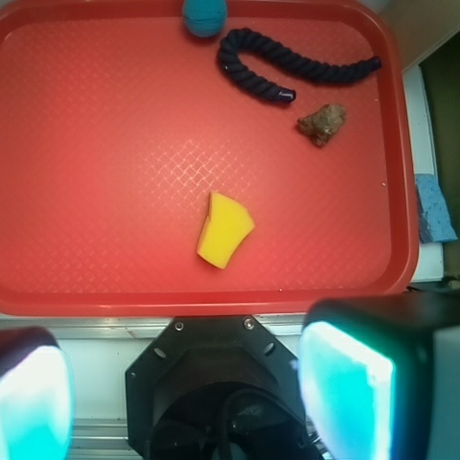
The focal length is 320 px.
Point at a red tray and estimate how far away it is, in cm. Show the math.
Position in the image: (402, 192)
Endpoints: (189, 35), (189, 314)
Apparent size = 314 - 35 = 279 px
Physical size: about 26.5 cm
Distance = focal length * physical size / apparent size = 320 * 26.5 / 279 = 30.4 cm
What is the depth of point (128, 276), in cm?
28.8
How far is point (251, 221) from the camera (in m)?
0.264
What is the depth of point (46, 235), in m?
0.288
